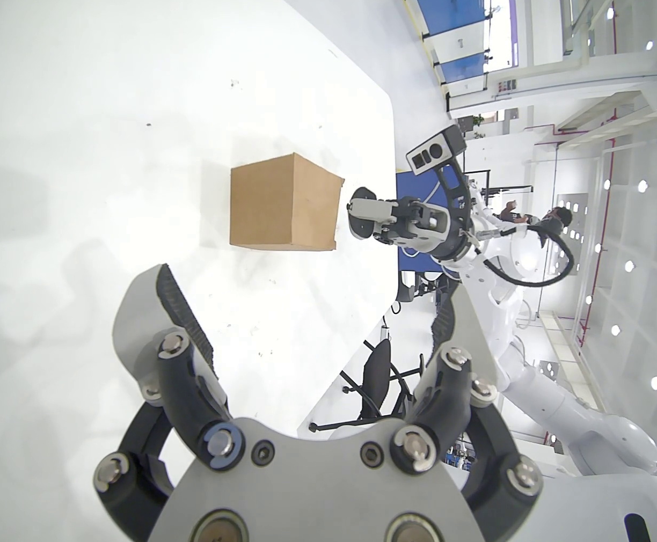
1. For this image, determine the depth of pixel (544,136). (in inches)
227.3 inches
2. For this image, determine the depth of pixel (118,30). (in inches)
6.3 inches
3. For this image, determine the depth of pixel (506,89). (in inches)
200.7 inches
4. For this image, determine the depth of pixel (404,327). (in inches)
152.6 inches
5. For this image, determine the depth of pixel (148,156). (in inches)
7.4 inches
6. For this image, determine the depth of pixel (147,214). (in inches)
7.5 inches
